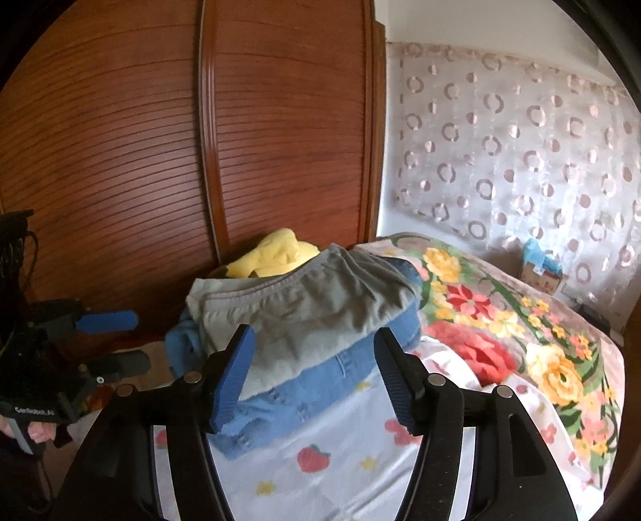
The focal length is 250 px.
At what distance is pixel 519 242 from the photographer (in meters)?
1.271

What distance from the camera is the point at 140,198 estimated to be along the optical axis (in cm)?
52.9

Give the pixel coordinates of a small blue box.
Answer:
[540,268]

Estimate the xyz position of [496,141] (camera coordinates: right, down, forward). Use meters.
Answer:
(1.216, -0.824, 1.150)

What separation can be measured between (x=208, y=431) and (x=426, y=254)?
1.142 m

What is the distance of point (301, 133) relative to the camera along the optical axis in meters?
0.745

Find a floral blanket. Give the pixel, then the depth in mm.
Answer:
(500,320), 706 mm

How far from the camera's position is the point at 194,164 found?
23.54 inches

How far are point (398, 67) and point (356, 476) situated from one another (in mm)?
2260

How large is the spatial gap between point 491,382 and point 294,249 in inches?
25.68

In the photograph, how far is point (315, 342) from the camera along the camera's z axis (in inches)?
8.05

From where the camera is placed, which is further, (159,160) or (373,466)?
(159,160)

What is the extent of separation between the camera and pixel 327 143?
832 mm

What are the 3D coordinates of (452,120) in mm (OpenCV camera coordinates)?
(984, -1035, 1329)

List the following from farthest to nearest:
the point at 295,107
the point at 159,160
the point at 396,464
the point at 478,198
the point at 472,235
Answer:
the point at 472,235
the point at 478,198
the point at 295,107
the point at 159,160
the point at 396,464

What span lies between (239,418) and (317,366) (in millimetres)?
90

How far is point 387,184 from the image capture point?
1998mm

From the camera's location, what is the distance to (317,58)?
0.632 meters

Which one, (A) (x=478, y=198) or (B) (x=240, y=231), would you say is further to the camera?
(A) (x=478, y=198)
